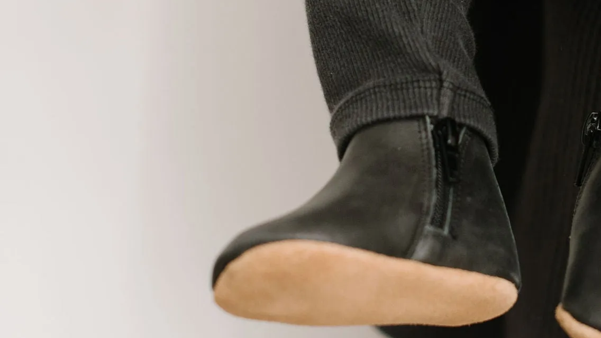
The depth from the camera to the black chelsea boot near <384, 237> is 25.1 in.
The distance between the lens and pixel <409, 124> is 26.9 in.
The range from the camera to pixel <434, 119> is 27.1 in.
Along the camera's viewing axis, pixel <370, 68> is 27.5 in out.
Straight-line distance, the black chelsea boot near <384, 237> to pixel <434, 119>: 2.6 in.
